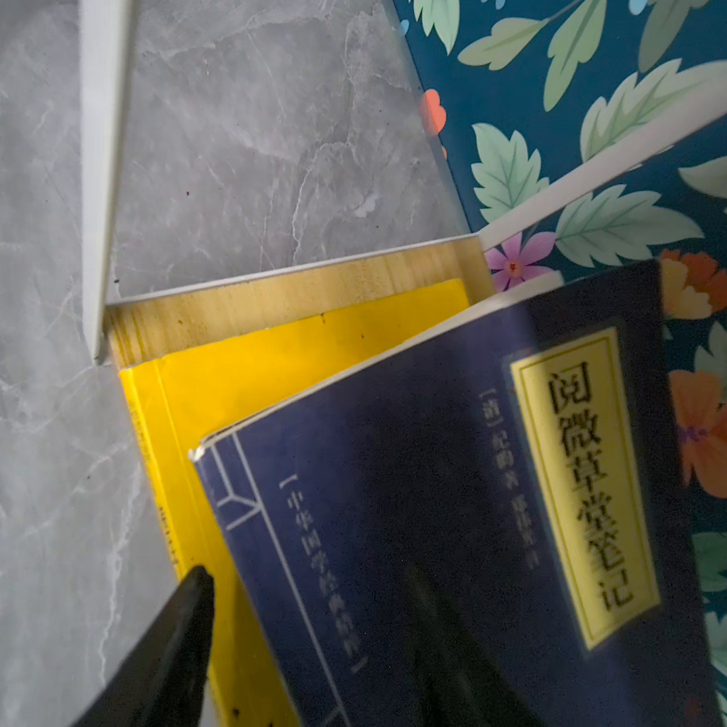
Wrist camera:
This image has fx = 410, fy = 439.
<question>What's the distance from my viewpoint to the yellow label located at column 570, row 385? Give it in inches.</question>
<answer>~5 inches</answer>
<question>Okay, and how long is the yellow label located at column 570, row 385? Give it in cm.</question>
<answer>~9 centimetres</answer>
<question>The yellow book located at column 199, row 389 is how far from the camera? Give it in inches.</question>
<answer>~5 inches</answer>
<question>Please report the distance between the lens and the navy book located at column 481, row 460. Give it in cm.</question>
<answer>~11 centimetres</answer>
